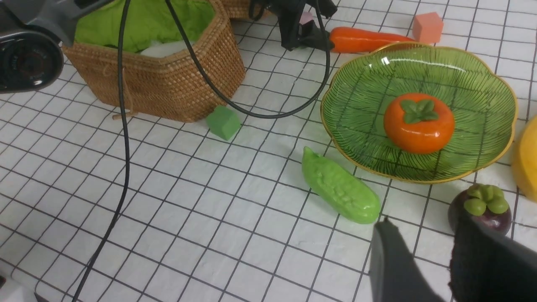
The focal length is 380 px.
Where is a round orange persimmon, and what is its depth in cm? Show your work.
Pixel: (418, 115)
Opposite edges: (387, 107), (450, 139)
Size in pixels = sqrt((450 - 387)^2 + (139 - 107)^2) = 71 px
True size: about 8.7 cm
Distance from the camera = focal length * true size / size in pixels = 380 * 8.7 / 71 = 46.6 cm
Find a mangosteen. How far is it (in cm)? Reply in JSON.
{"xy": [480, 202], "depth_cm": 40.4}
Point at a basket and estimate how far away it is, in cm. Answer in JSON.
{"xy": [168, 92], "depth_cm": 56.5}
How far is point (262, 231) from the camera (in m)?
0.492
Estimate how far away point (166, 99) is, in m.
0.581
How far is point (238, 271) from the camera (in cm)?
46.7
